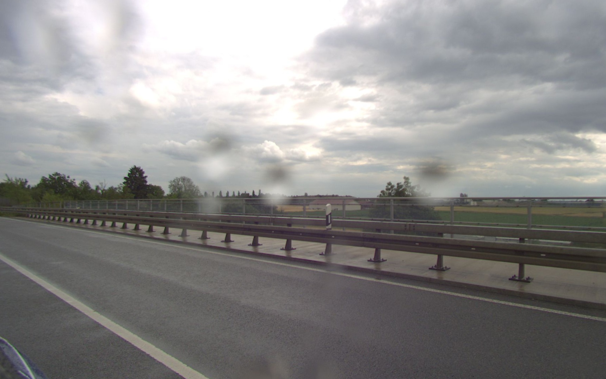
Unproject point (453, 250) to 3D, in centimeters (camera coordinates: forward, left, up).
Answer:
(603, -259, -102)

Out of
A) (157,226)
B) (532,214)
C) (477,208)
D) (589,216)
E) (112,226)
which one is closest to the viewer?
(589,216)

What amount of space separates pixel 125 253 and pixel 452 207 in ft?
29.0

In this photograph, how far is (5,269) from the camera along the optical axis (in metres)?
7.45

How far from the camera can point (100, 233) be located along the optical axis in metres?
14.8

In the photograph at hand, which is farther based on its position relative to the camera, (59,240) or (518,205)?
(59,240)

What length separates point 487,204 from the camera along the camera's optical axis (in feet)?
29.4

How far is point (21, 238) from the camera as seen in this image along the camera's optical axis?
13.9 m

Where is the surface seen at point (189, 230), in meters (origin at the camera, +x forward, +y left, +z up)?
(11.79, 3.82, -1.33)

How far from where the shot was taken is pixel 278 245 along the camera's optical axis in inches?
384

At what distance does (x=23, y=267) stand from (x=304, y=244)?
6.55 metres

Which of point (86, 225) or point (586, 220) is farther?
point (86, 225)

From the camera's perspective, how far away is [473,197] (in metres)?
9.15

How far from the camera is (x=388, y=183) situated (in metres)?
40.9

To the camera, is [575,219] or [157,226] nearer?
[575,219]

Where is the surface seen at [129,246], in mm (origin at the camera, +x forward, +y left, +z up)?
(10681, 5273, -1684)

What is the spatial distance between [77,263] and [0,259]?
2370mm

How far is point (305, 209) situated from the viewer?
42.8ft

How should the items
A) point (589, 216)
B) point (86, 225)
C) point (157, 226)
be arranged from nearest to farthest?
point (589, 216) → point (157, 226) → point (86, 225)

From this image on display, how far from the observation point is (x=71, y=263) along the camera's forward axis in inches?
319

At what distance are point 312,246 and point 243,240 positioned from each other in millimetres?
2815

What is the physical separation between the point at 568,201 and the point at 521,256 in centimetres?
365

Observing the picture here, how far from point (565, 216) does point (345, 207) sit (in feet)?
19.8
